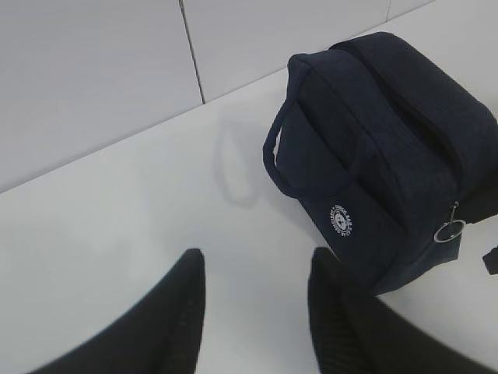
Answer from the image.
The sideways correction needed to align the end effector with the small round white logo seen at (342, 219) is 8.7 cm to the right.
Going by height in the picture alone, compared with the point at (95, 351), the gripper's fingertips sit higher.
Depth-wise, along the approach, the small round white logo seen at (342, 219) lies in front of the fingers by 23.5 cm.
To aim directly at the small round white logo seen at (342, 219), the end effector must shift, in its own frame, down.
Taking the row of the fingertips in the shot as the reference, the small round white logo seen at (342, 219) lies above it.
